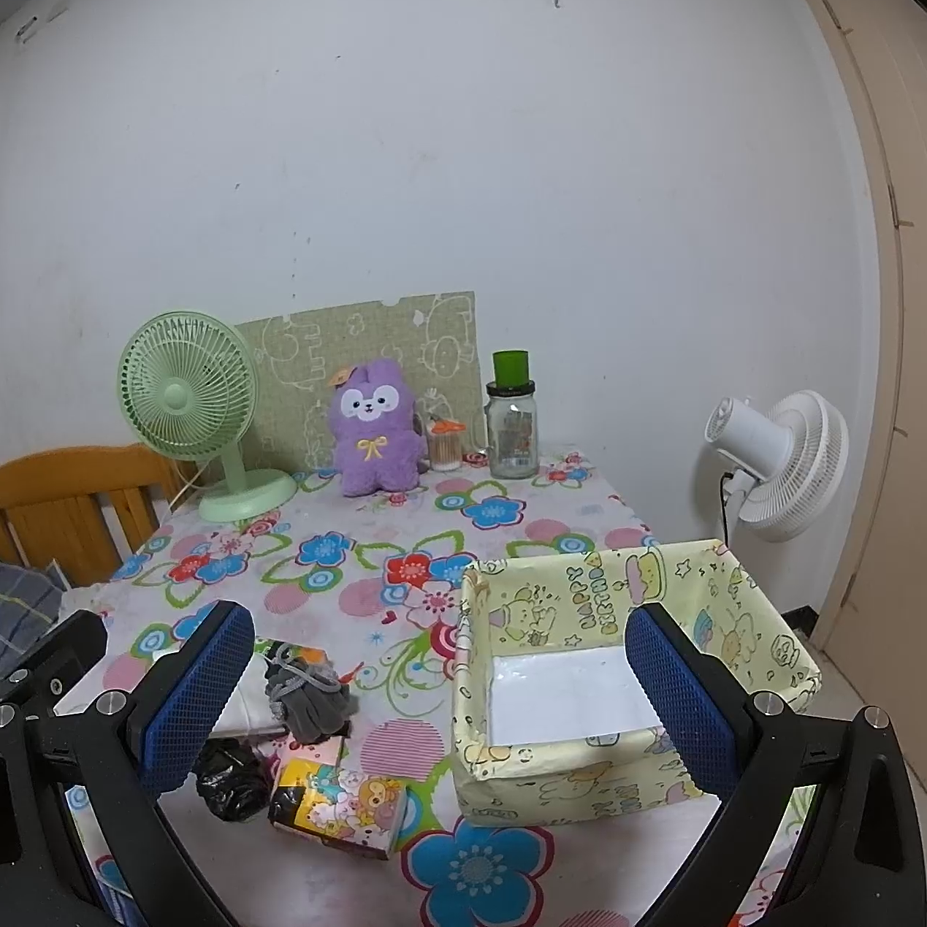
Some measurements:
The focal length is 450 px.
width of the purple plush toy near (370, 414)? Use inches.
5.0 inches
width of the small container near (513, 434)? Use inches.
2.9 inches
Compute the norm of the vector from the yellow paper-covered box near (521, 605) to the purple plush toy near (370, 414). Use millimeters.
440 millimeters
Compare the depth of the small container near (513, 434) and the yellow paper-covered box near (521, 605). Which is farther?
The small container
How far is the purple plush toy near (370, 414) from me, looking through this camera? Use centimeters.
67.5 centimeters
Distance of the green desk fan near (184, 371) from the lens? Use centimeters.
51.6 centimeters
